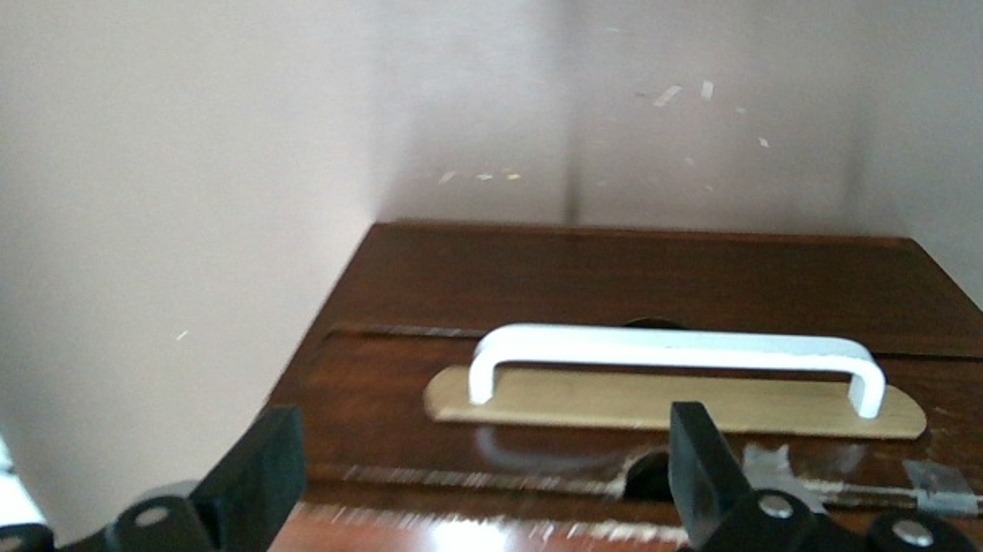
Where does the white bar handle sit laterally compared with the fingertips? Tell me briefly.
2.0 centimetres to the right.

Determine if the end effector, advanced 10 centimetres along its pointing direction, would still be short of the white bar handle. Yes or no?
no

